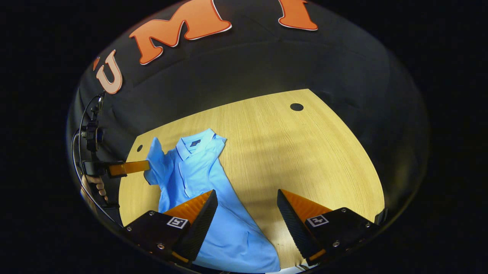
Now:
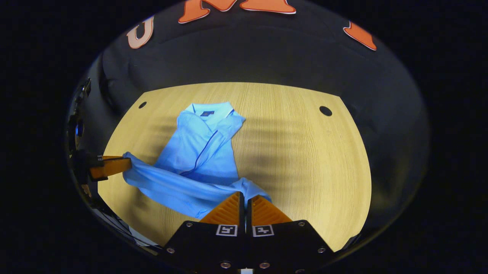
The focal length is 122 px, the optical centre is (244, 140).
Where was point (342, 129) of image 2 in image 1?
[317, 117]
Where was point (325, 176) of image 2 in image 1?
[312, 165]
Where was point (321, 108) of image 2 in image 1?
[291, 106]
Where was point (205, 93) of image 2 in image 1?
[189, 125]
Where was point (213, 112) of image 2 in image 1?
[199, 140]
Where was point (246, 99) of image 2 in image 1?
[223, 121]
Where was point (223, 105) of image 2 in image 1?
[206, 132]
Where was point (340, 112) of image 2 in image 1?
[311, 102]
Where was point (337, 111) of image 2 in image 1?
[309, 103]
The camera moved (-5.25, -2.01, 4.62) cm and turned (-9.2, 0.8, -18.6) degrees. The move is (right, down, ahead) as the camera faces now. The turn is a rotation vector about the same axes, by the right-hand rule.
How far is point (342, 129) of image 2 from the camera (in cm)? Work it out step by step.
In image 1: (317, 117)
Lens distortion: too large to triangulate
Depth by eye ~ 31.3 cm
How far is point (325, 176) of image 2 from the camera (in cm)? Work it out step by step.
In image 1: (312, 165)
Lens distortion: too large to triangulate
Depth by eye ~ 23.5 cm
